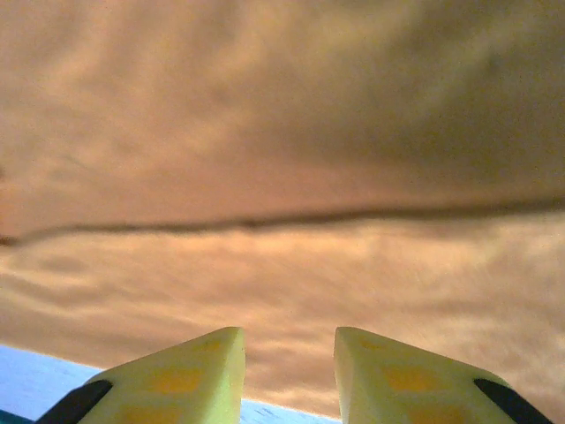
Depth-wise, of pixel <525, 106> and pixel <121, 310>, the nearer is pixel <525, 106>.
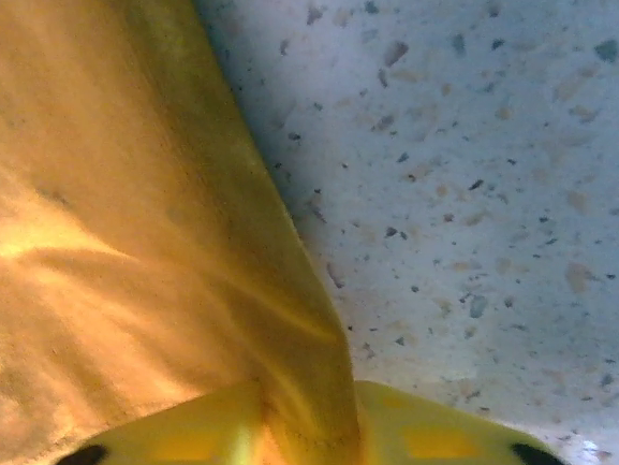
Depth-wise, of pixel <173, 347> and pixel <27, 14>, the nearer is pixel <27, 14>.
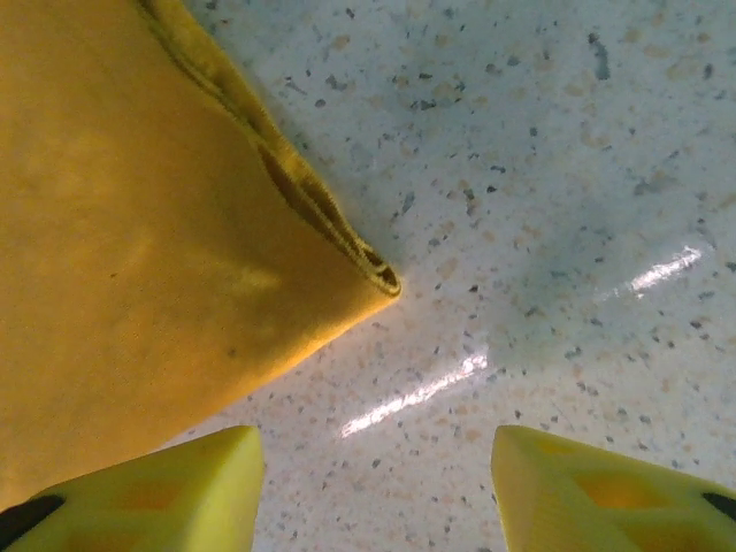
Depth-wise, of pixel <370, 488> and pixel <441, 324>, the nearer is pixel <441, 324>.
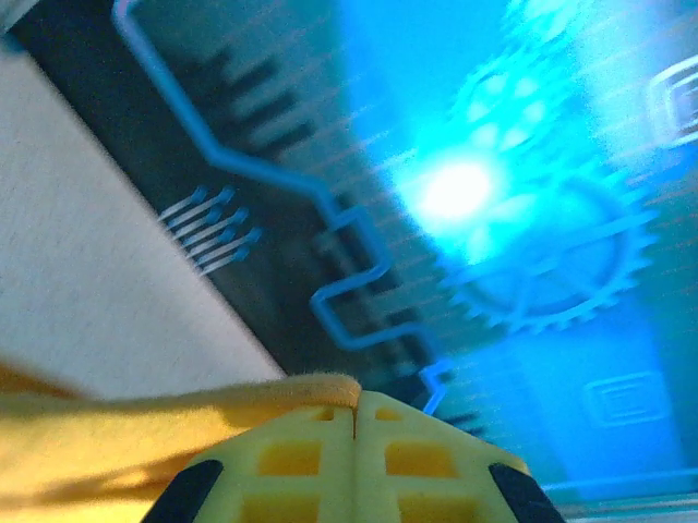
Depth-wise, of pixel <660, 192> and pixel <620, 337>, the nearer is pixel <660, 192>.
